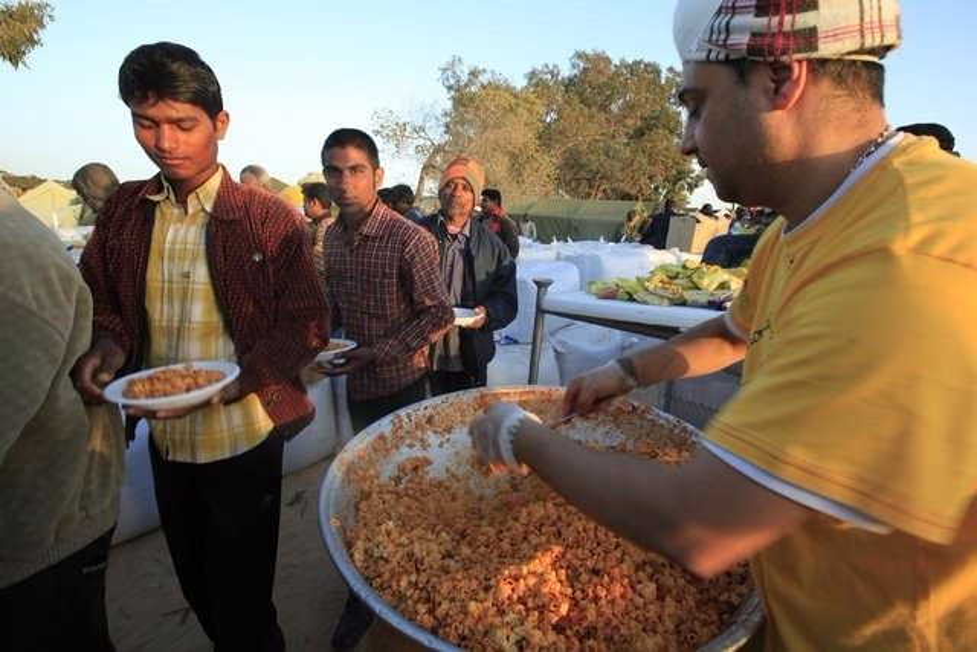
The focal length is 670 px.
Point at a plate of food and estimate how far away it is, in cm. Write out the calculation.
Position in the image: (171, 385)
Endpoints: (106, 397), (240, 371)
Apparent size = √((240 - 106)² + (397 - 371)²) = 136 px
True size ≈ 25.0 cm
Distance = focal length × true size / apparent size = 670 × 25.0 / 136 = 123.2 cm
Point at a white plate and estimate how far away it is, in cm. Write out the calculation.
Position in the image: (173, 399)
Endpoints: (106, 399), (237, 376)
Apparent size = √((237 - 106)² + (399 - 376)²) = 133 px
True size ≈ 23.4 cm
Distance = focal length × true size / apparent size = 670 × 23.4 / 133 = 117.9 cm
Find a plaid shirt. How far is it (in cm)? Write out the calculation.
Position in the image: (194, 332)
Endpoints: (164, 182), (212, 460)
Apparent size = √((212 - 164)² + (460 - 182)²) = 282 px
True size ≈ 57.9 cm
Distance = focal length × true size / apparent size = 670 × 57.9 / 282 = 137.6 cm
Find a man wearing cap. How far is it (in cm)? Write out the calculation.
Position in the image: (469, 280)
Endpoints: (466, 158), (472, 387)
Apparent size = √((472 - 466)² + (387 - 158)²) = 229 px
True size ≈ 84.8 cm
Distance = focal length × true size / apparent size = 670 × 84.8 / 229 = 248.1 cm
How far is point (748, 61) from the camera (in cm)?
74.1
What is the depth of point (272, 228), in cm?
138.6
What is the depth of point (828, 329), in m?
0.647
